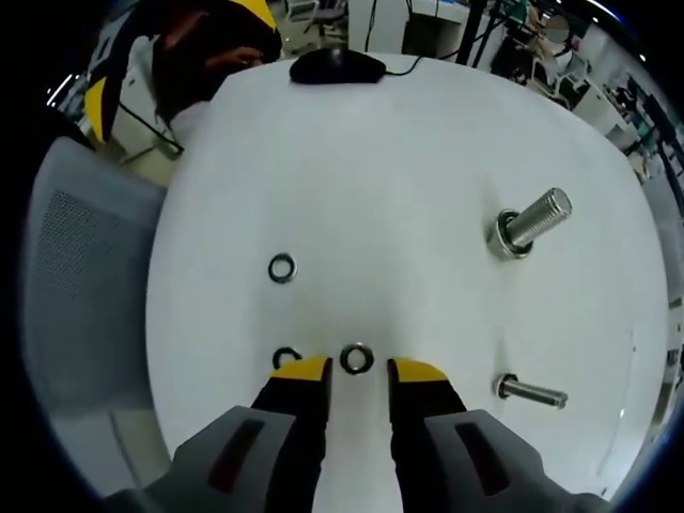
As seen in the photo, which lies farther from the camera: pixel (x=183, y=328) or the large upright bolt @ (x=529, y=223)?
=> pixel (x=183, y=328)
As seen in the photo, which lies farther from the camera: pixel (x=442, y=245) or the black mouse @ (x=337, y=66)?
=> black mouse @ (x=337, y=66)
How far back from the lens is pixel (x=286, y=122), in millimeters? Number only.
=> 176
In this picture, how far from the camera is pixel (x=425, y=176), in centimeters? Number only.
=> 15.5
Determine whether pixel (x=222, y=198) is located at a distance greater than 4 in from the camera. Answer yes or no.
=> Yes
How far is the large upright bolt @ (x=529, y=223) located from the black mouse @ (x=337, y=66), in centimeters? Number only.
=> 23.4
